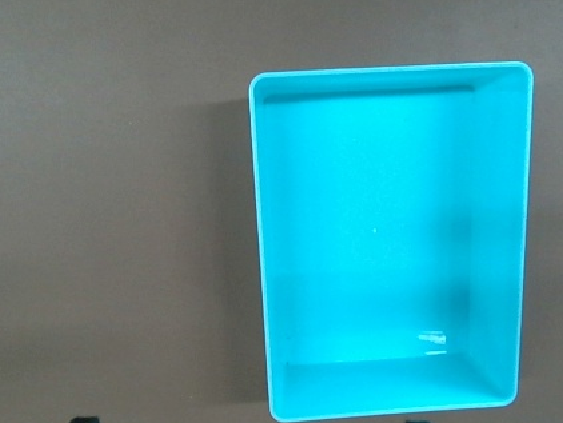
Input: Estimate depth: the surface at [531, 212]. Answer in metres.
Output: 0.550 metres
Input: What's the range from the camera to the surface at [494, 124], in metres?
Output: 0.492 metres
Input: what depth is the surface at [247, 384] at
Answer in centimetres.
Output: 57.1 centimetres
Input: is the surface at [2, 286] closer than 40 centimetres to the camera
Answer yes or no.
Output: No
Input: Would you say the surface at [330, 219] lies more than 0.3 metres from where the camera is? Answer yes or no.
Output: Yes
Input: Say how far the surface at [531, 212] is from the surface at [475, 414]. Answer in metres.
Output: 0.241 metres
